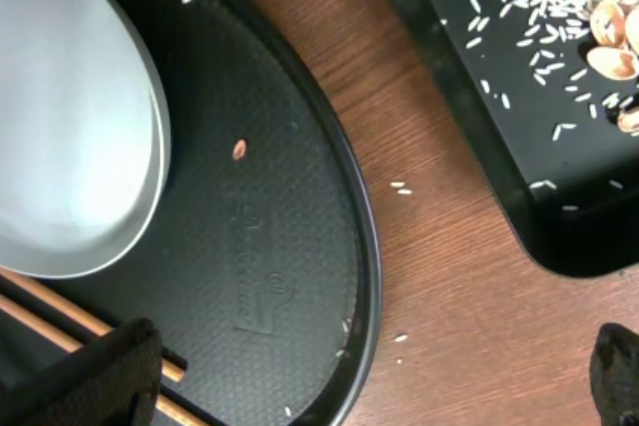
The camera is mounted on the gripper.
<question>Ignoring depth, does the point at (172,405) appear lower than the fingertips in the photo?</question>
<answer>Yes.</answer>
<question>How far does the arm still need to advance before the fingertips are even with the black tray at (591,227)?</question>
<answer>118 mm.</answer>
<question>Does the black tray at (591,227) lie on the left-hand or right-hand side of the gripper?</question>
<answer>Right.</answer>
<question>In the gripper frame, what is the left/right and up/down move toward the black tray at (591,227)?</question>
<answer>98 mm to the right, 46 mm down.</answer>
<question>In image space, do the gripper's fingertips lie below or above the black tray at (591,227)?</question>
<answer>Below.</answer>
